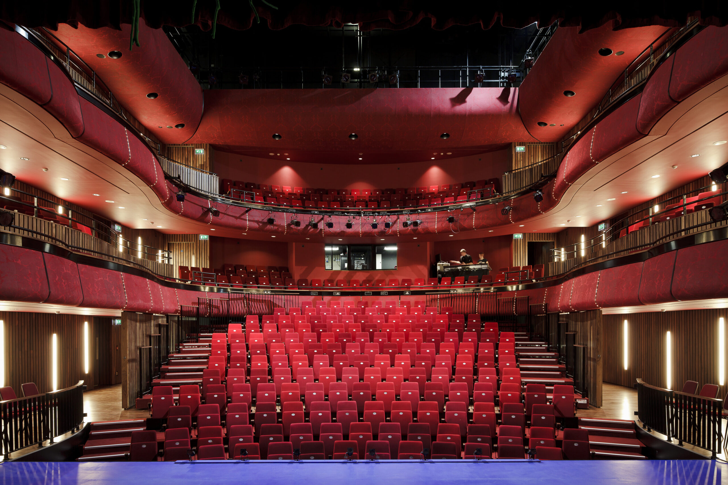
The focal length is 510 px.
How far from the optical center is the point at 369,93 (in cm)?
1420

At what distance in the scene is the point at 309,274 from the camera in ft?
56.9

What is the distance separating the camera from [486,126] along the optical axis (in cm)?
1458

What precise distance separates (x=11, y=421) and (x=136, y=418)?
103 inches

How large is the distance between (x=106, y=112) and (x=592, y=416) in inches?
349

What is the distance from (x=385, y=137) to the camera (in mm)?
15148

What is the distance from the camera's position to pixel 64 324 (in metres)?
10.1

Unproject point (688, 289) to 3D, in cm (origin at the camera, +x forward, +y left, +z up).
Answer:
(584, -371, -54)

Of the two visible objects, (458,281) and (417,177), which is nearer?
(458,281)

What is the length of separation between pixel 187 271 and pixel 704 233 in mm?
11646

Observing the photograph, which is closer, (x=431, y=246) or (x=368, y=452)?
(x=368, y=452)

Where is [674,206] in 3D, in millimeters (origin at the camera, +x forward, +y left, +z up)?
(6555, -3983, 463)

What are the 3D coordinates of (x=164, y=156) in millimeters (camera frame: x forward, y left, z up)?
(13008, 5080, 2187)

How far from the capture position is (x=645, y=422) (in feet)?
22.3

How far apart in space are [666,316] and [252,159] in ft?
42.1

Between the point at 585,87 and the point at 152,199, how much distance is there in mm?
9996

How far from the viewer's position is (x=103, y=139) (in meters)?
7.55

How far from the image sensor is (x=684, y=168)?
28.7 ft

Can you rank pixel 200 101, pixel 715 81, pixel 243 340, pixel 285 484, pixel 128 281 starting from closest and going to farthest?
1. pixel 285 484
2. pixel 715 81
3. pixel 128 281
4. pixel 243 340
5. pixel 200 101

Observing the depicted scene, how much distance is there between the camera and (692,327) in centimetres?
878

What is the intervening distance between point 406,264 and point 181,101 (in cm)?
861

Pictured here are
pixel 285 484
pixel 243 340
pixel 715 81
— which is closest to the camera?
pixel 285 484
